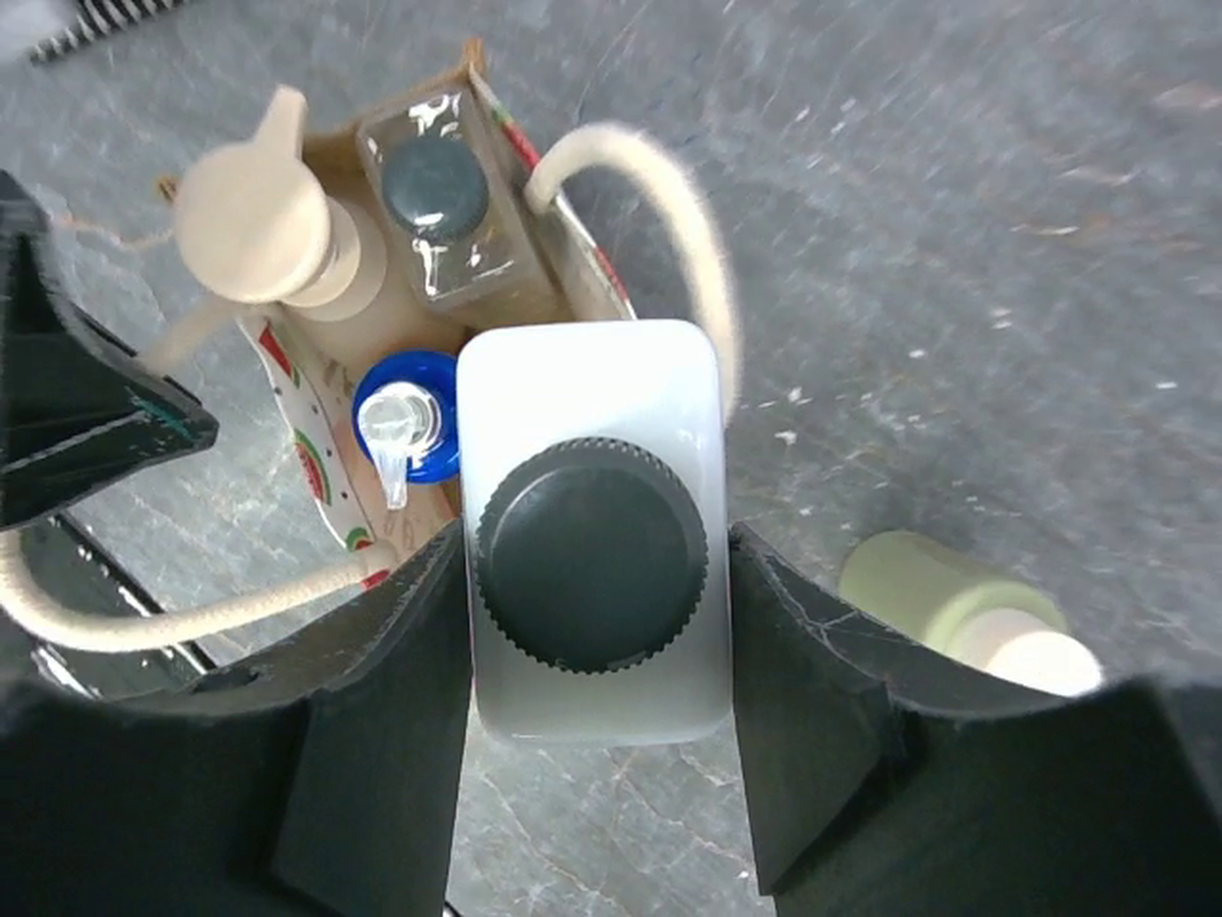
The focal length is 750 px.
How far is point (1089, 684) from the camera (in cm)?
29.4
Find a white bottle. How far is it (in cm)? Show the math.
Pixel: (592, 438)
Opposite edges: (586, 323), (605, 744)
Apparent span = √((605 - 586)² + (744 - 323)²) = 421 px
Actual span ≈ 7.1 cm
Distance = focal length × actual span / apparent span = 750 × 7.1 / 421 = 12.6 cm
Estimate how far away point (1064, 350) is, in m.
0.436
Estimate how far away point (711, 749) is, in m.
0.459
